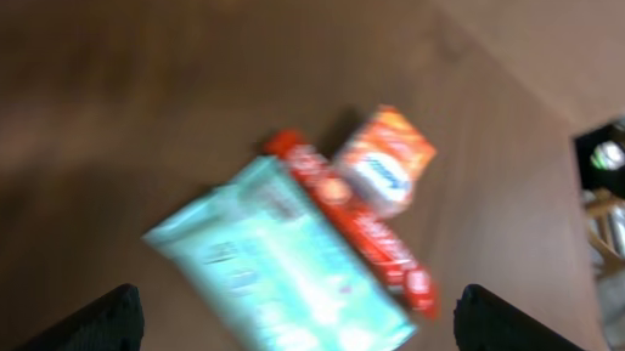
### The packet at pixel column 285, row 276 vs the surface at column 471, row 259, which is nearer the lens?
The packet at pixel column 285, row 276.

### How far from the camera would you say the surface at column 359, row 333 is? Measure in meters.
About 0.213 m.

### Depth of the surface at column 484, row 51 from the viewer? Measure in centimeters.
About 52.7 cm.

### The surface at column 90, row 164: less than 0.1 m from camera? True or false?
False.

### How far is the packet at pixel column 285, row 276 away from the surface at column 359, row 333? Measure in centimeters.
About 5.2 cm.

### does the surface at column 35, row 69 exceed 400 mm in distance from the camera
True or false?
False.

